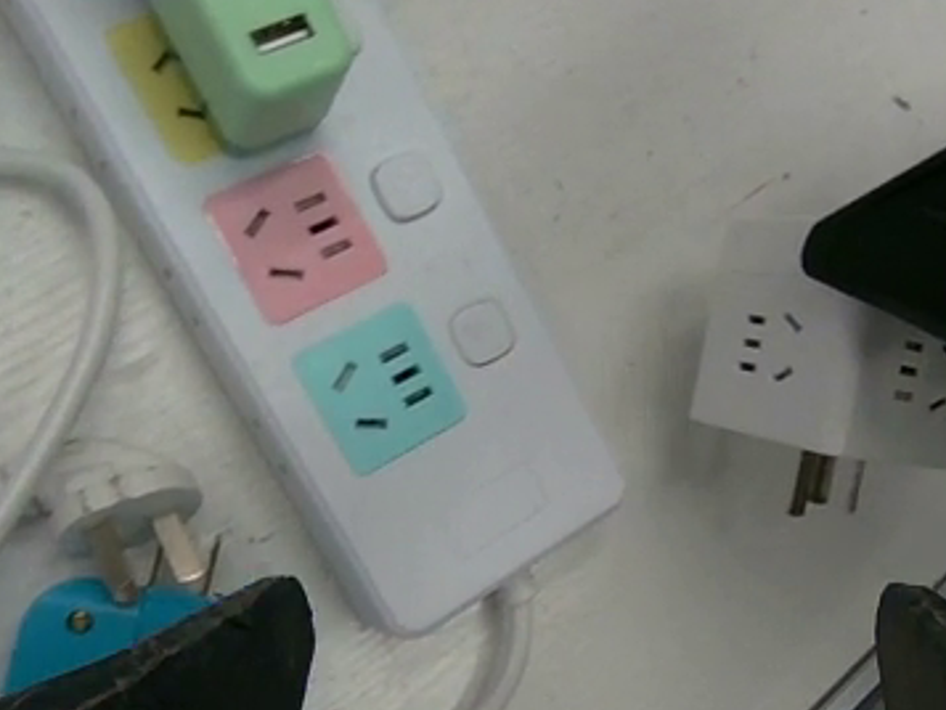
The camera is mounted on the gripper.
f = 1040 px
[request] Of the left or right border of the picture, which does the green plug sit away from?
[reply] Right.
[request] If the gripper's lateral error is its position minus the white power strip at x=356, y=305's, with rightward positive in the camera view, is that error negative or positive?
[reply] Positive.
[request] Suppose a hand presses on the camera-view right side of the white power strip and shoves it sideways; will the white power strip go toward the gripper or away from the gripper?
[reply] Away from the gripper.
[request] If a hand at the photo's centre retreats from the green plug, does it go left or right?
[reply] Right.
